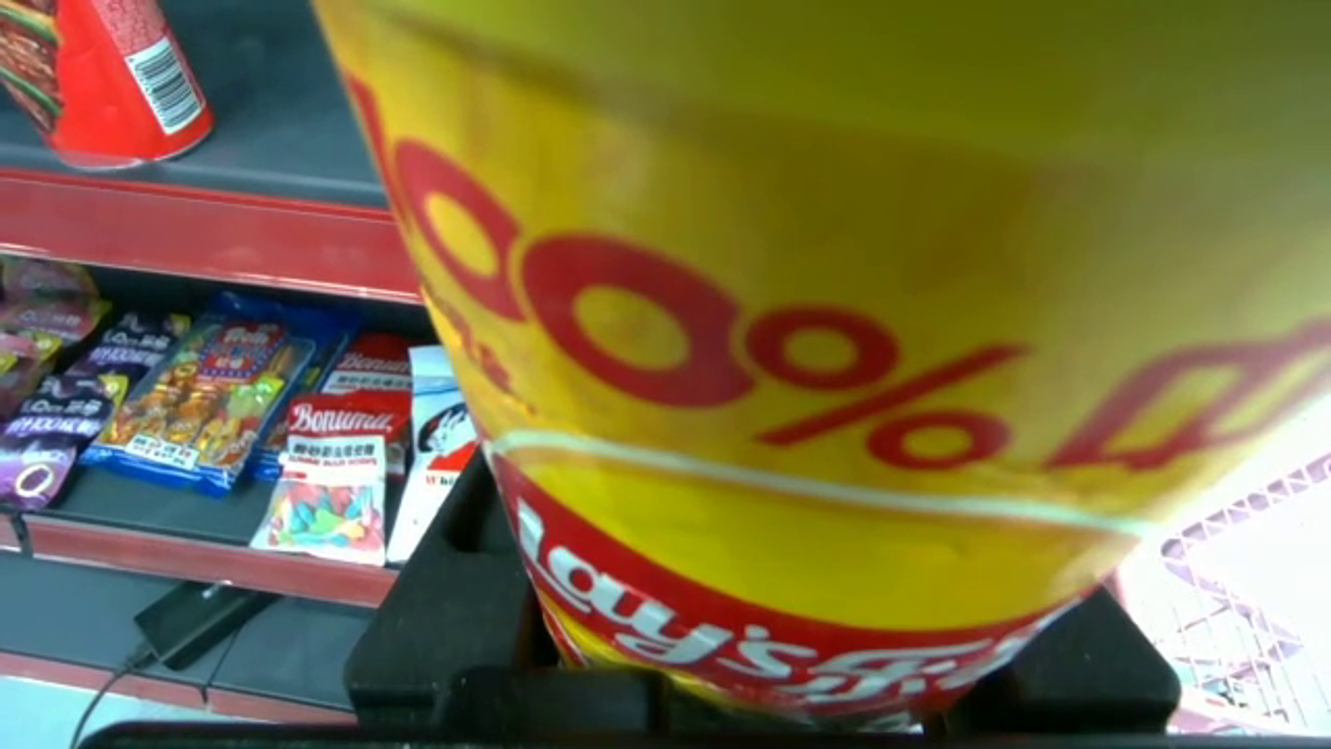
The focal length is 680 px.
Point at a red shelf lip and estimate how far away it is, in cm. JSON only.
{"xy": [283, 242], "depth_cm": 30.4}
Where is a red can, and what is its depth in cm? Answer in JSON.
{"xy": [98, 82], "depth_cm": 27.6}
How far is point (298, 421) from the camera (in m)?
0.69
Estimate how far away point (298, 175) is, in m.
0.30
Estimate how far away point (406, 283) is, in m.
0.30
